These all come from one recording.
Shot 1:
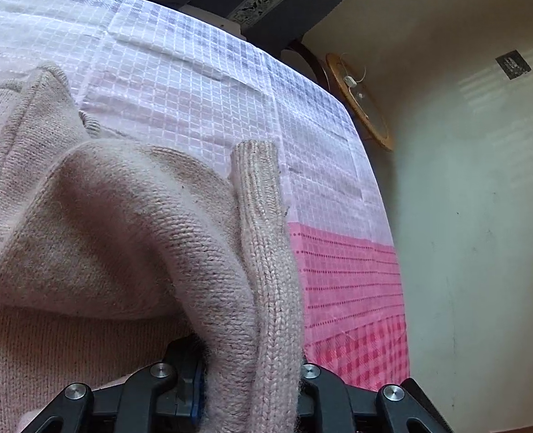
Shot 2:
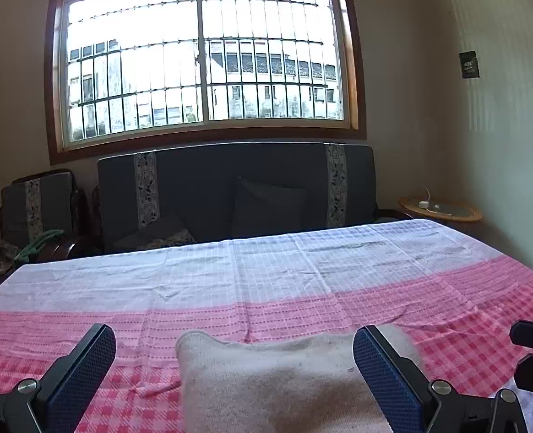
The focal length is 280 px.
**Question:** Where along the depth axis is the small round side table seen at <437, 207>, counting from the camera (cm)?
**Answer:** approx. 135.3 cm

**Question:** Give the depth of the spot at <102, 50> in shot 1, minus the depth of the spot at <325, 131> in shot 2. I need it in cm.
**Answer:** -143.0 cm

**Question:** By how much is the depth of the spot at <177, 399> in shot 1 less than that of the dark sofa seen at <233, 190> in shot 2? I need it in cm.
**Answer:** 132.6 cm

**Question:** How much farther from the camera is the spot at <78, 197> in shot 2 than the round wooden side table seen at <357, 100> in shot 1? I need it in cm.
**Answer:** 19.0 cm

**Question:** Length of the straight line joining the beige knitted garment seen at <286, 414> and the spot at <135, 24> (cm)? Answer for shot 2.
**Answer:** approx. 208.0 cm

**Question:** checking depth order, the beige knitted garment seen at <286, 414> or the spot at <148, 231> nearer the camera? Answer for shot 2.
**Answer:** the beige knitted garment seen at <286, 414>

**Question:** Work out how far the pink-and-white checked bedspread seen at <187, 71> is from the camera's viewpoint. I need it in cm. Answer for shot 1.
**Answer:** approx. 27.2 cm

